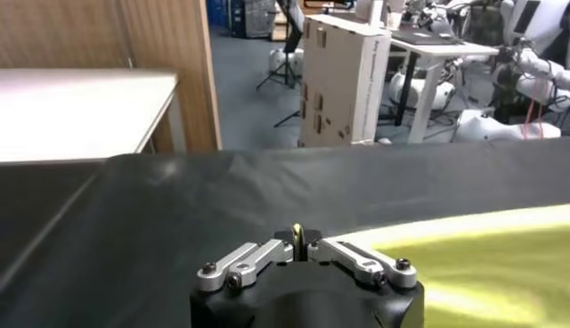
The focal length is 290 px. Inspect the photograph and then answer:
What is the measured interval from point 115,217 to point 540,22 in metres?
2.171

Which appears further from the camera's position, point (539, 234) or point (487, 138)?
point (487, 138)

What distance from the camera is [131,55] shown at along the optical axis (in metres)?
1.119

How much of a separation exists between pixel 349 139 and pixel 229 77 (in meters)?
2.671

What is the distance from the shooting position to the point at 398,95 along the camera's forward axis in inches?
113.60

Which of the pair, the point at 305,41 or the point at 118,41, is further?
the point at 305,41

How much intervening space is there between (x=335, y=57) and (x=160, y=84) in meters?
0.749

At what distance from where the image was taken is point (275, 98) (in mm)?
3027

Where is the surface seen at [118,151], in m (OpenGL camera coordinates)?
(-0.291, 0.024, -0.506)

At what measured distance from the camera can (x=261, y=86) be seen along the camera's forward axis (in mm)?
3306

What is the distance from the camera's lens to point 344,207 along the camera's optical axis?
1.247 feet

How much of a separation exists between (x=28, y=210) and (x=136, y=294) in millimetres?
214

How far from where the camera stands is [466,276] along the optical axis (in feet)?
0.731

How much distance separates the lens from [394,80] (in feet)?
9.798

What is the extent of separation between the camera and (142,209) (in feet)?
1.212

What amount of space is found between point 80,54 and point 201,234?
110.8 centimetres

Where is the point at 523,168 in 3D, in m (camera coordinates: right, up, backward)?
(0.384, -0.005, -0.469)

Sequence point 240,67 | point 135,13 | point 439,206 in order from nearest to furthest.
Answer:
point 439,206
point 135,13
point 240,67

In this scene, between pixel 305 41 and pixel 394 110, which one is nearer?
pixel 305 41

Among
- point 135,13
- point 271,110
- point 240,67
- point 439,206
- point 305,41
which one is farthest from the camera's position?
point 240,67

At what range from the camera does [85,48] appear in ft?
3.510

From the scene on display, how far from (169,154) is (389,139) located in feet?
6.895

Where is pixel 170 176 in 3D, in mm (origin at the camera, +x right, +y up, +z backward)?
(-169, -17, -428)
